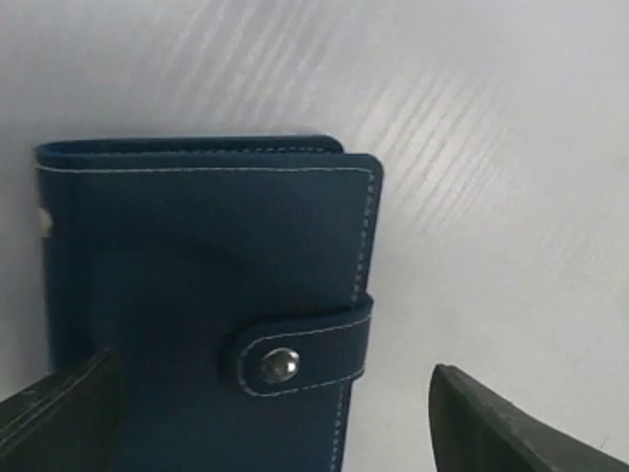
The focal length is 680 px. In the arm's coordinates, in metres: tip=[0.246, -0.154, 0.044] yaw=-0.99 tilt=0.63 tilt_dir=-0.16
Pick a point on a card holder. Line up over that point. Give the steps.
Card holder: pixel (209, 258)
Spot straight below the gripper: (238, 334)
Error right in the picture: about -0.006 m
Error up in the picture: about 0.020 m
Picture right, in the arm's axes = (cos(yaw), sin(yaw)) = (cos(-0.99), sin(-0.99)) = (0.549, -0.836)
Picture up, in the arm's axes = (-sin(yaw), cos(yaw)) = (0.836, 0.549)
Move = error right * picture right + error up * picture up = -0.006 * (0.549, -0.836) + 0.020 * (0.836, 0.549) = (0.013, 0.016) m
New position = tip + move = (0.246, -0.154) + (0.013, 0.016) = (0.259, -0.138) m
Distance to move = sqrt(0.013^2 + 0.016^2) = 0.021 m
Lined up already (within 0.02 m)? 0.021 >= 0.02, so no
